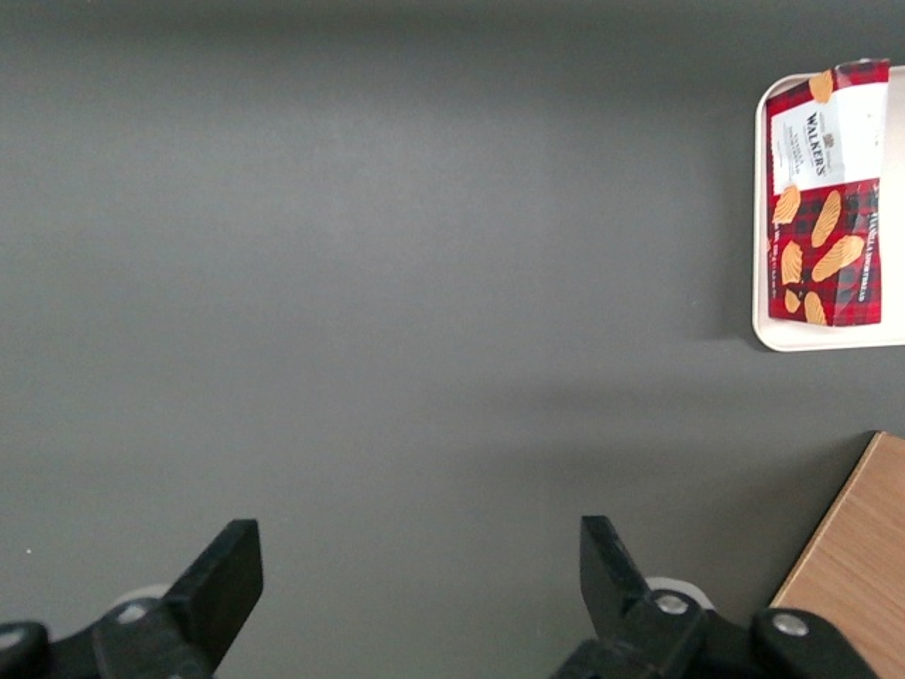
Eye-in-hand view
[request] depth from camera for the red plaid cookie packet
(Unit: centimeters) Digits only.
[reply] 44.7
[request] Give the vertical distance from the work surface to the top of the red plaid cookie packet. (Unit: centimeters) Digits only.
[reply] 10.5
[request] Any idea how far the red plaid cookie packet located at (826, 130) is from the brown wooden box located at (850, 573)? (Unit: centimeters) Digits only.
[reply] 41.1
